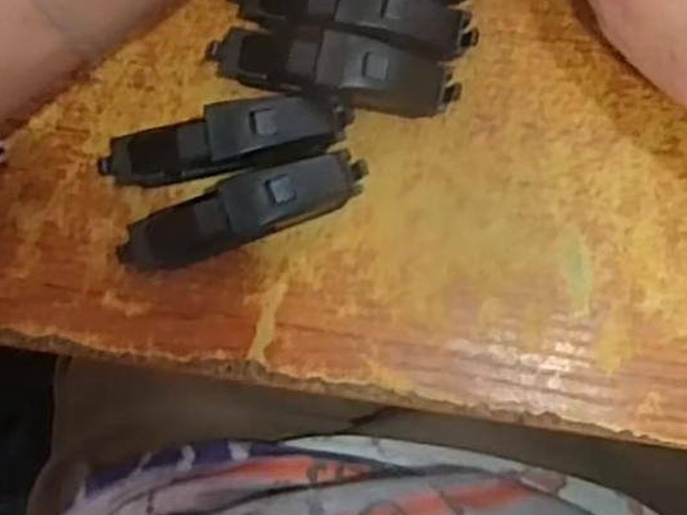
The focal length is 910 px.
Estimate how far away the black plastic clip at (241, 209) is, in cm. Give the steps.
Opposite edges: (119, 258), (364, 164)
True span ≈ 8.4 cm
Apparent span = √((364 − 119)² + (258 − 164)²) = 262 px
Distance = focal length × true span / apparent span = 910 × 8.4 / 262 = 29.2 cm
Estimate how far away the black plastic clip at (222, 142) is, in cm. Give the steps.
Opposite edges: (98, 163), (347, 113)
True span ≈ 8.2 cm
Apparent span = √((347 − 98)² + (163 − 113)²) = 254 px
Distance = focal length × true span / apparent span = 910 × 8.2 / 254 = 29.4 cm
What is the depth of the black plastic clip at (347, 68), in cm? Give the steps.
Opposite edges: (212, 44), (456, 94)
True span ≈ 8.2 cm
Apparent span = √((456 − 212)² + (94 − 44)²) = 249 px
Distance = focal length × true span / apparent span = 910 × 8.2 / 249 = 30.0 cm
